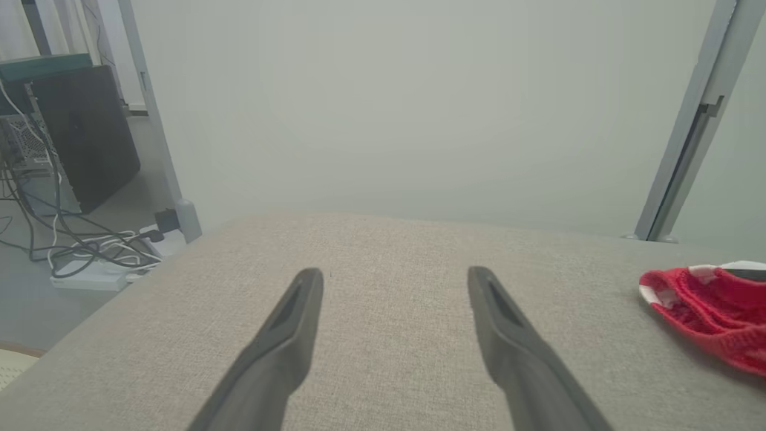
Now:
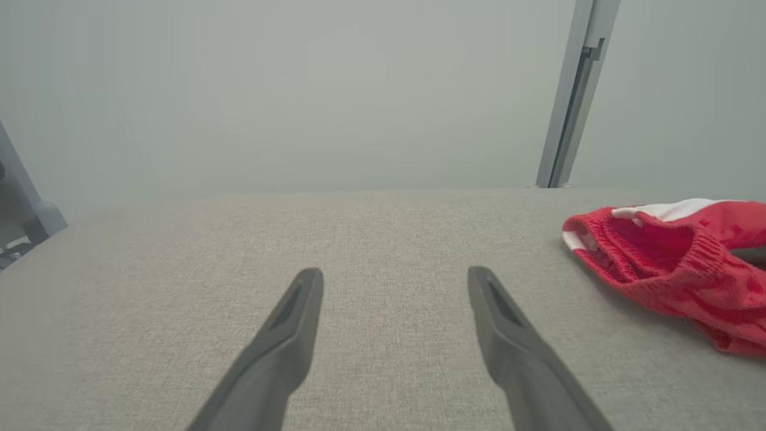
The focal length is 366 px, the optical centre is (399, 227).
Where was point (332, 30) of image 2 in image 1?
[450, 74]
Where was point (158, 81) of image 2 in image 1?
[295, 108]
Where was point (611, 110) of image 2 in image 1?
[726, 167]
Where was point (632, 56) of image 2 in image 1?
[753, 115]
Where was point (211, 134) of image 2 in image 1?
[330, 157]
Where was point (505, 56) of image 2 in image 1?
[615, 107]
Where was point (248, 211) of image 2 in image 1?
[370, 232]
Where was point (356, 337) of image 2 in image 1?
[479, 362]
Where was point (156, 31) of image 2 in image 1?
[301, 67]
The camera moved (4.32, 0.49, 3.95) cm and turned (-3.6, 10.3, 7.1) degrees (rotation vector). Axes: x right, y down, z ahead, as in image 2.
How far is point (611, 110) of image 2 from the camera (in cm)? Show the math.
In image 1: (726, 167)
Lens distortion: too large to triangulate
Depth: about 64.1 cm
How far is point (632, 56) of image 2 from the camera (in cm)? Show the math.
In image 1: (753, 115)
Lens distortion: too large to triangulate
Depth: about 59.6 cm
